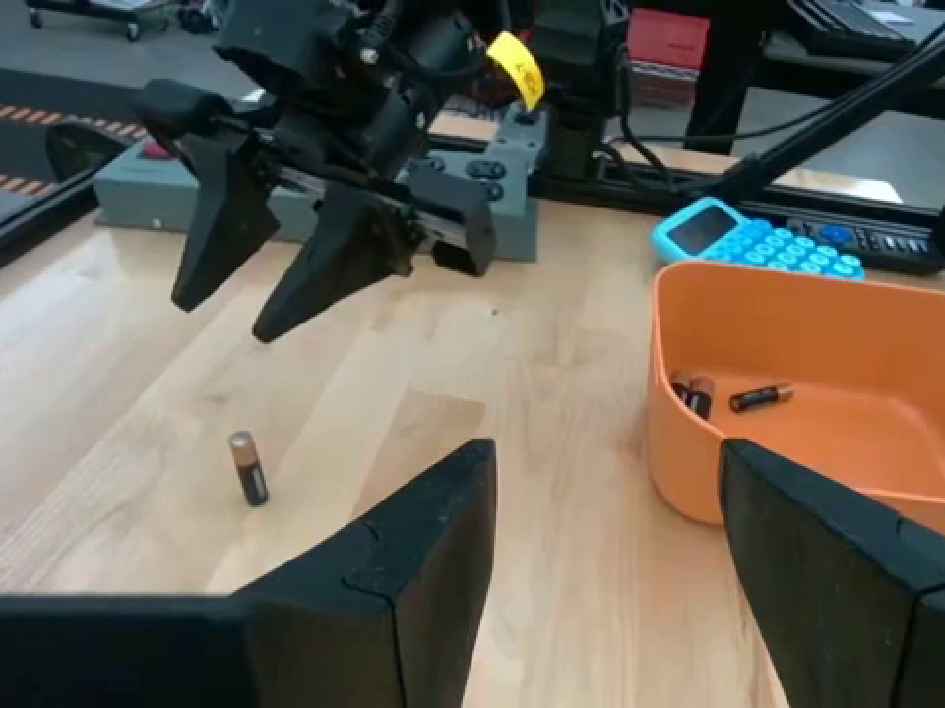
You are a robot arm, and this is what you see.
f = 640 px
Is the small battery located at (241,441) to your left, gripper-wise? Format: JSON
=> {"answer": true}
